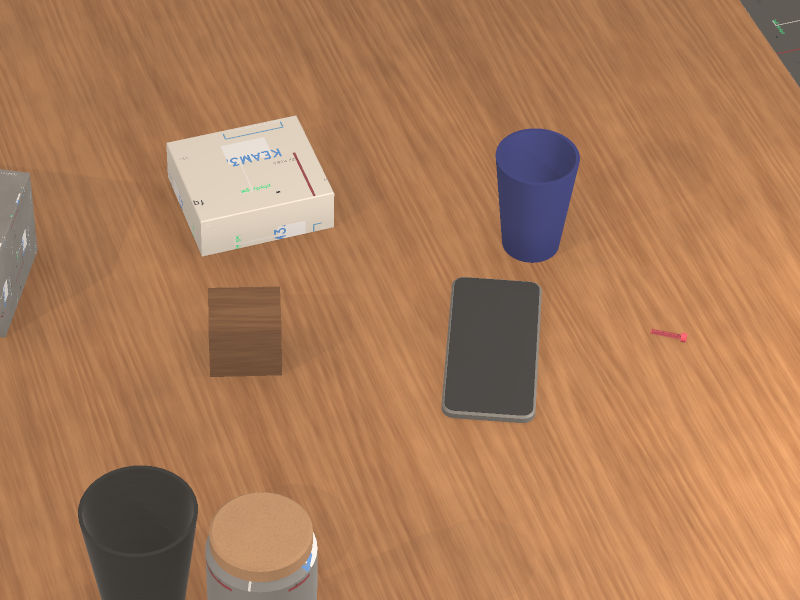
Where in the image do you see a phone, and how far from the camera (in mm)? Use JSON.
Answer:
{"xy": [492, 350], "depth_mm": 2142}

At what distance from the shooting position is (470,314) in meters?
2.169

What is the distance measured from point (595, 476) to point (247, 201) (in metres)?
0.381

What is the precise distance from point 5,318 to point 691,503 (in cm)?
56.3

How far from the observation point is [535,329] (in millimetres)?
2159

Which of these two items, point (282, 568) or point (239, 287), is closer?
point (282, 568)

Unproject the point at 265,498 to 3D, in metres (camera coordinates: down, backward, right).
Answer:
(0.137, -1.852, -0.093)

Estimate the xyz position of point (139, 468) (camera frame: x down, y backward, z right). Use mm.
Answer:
(121, -1919, -186)

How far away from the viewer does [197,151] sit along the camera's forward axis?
2252 millimetres

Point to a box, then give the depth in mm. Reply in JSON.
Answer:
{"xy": [250, 185], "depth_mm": 2224}

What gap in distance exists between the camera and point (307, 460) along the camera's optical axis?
2.065m

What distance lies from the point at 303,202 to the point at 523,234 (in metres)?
0.184

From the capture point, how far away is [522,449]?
2079mm

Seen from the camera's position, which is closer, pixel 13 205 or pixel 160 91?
pixel 13 205

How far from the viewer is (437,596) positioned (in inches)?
77.75

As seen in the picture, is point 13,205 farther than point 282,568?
Yes

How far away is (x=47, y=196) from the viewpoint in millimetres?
2267

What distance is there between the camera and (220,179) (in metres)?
2.228

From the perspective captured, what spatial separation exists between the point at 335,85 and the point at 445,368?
0.362 meters
